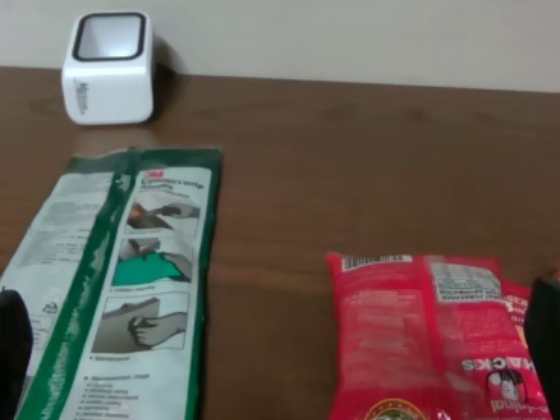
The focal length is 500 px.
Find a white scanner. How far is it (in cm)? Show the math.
Location: (108, 67)
Endpoints: (63, 68), (152, 68)
Apparent size = 152 - 63 = 89 px
Real size ≈ 8.6 cm
Distance from the camera = focal length * real size / apparent size = 500 * 8.6 / 89 = 48.3 cm
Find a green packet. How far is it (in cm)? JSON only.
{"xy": [105, 273], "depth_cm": 31.5}
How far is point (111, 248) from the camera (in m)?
0.33
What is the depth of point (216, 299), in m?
0.32
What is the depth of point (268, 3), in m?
0.56
